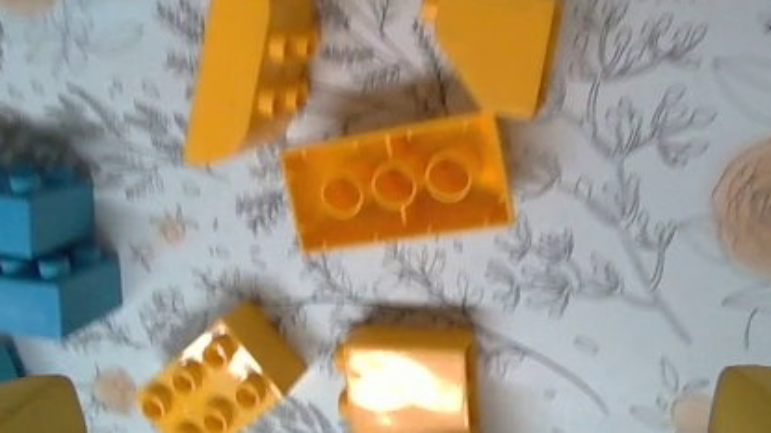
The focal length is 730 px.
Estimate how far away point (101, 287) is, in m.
0.251
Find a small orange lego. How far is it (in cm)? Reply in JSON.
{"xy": [240, 368], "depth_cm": 23.0}
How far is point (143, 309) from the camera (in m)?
0.261
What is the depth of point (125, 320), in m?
0.264
